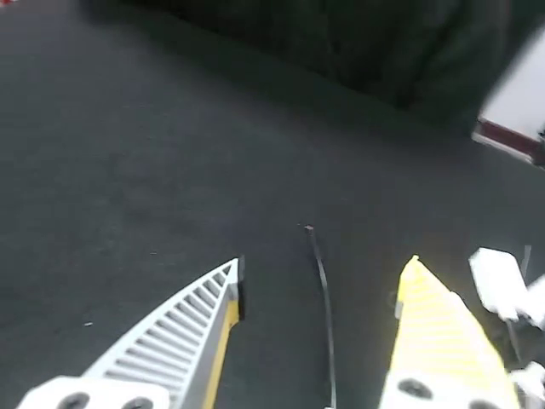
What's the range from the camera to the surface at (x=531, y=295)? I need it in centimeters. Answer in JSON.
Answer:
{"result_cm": 30.8}
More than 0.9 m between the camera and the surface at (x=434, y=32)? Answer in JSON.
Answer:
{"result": false}
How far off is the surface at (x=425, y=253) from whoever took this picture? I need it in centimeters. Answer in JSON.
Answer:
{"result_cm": 33.0}
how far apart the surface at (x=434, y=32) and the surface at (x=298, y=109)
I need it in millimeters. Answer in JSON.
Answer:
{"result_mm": 151}
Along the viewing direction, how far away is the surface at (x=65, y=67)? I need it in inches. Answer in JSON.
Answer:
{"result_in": 15.0}
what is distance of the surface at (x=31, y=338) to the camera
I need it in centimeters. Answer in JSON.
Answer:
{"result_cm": 23.6}
